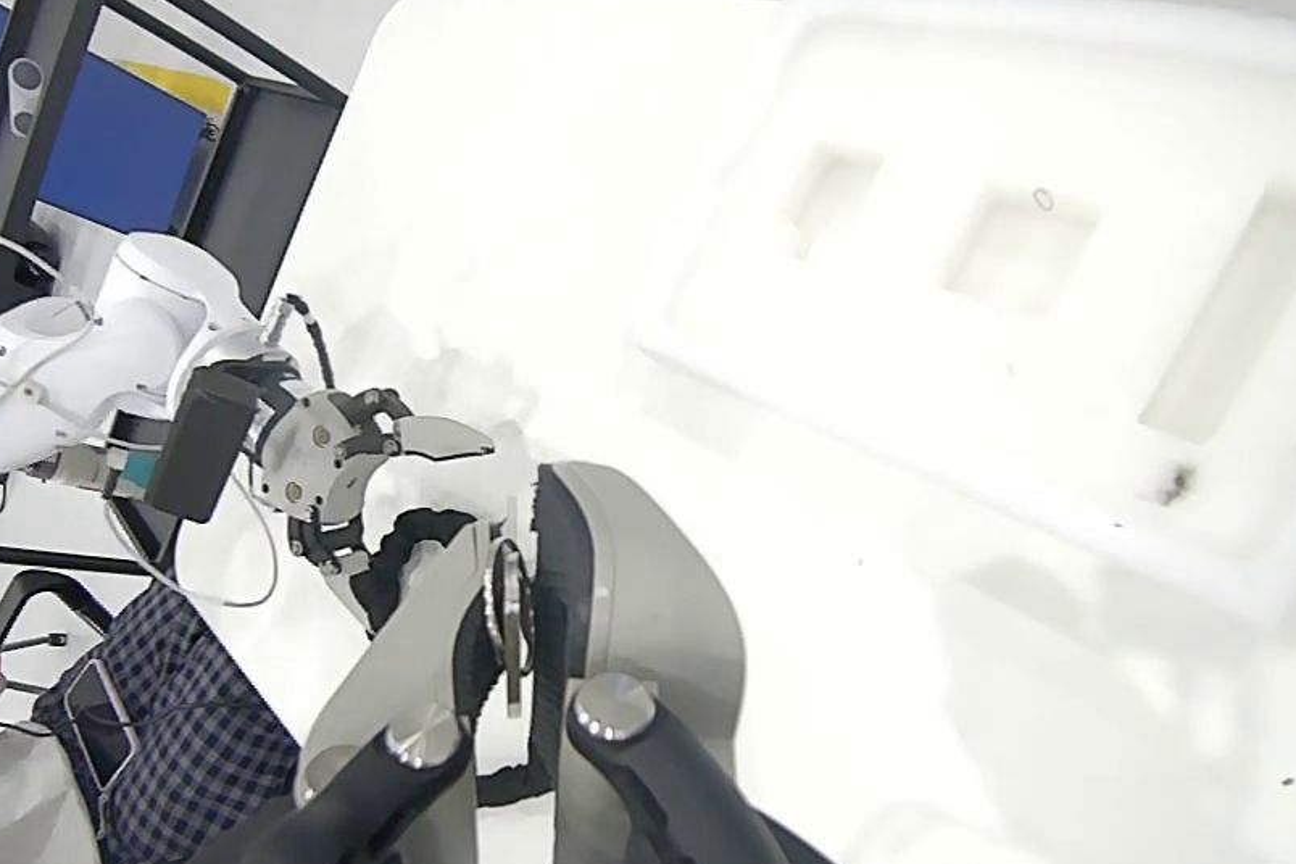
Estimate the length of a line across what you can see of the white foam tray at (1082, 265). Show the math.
Real size ≈ 20.3 cm
Opposite edges: (980, 502), (1189, 18)
Size in the image = √((1189 - 980)² + (502 - 18)²) = 527 px
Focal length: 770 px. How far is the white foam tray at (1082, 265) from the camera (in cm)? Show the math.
Depth = focal length · real size / size in the image = 770 · 20.3 / 527 = 29.7 cm
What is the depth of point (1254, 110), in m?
0.266
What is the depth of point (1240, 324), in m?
0.265
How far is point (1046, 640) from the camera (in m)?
0.316
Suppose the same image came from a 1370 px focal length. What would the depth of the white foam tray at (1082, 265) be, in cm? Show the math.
Depth = focal length · real size / size in the image = 1370 · 20.3 / 527 = 52.8 cm
